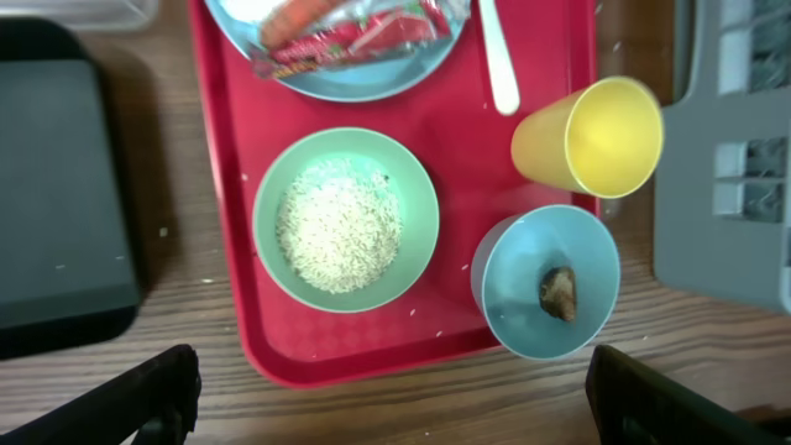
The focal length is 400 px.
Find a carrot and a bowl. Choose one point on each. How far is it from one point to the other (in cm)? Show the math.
Carrot: at (278, 29), depth ~ 25.4 cm
Bowl: at (359, 144), depth ~ 26.8 cm
Gap in the image plane ~ 8.7 cm
Depth gap = 26.8 - 25.4 = 1.4 cm
Straight-line distance = sqrt(gap in the image plane**2 + depth gap**2) = sqrt(8.7**2 + 1.4**2) = 8.8 cm
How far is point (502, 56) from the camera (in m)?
0.313
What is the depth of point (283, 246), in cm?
27.7
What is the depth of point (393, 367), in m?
0.310
